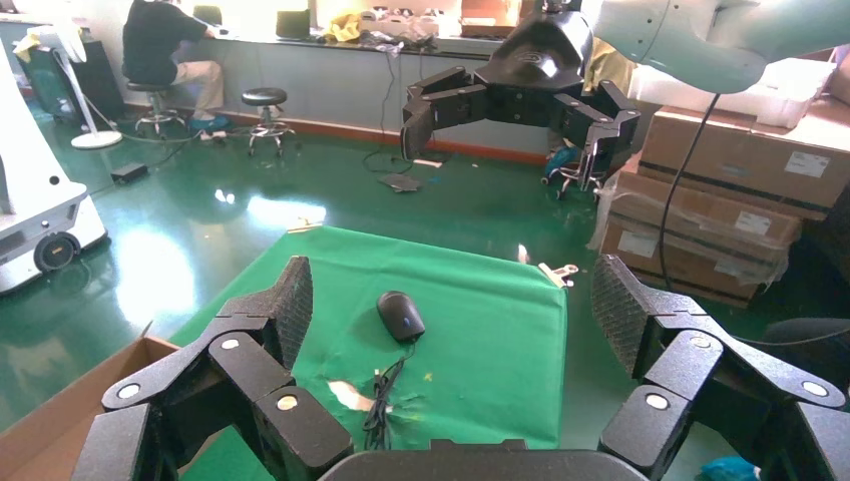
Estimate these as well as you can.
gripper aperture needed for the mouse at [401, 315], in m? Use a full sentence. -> The real width of the mouse at [401, 315] is roughly 0.059 m.
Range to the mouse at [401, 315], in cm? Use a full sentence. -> The mouse at [401, 315] appears at a camera distance of 69.7 cm.
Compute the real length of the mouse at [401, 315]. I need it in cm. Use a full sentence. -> The span of the mouse at [401, 315] along its longest direction is 9.5 cm.
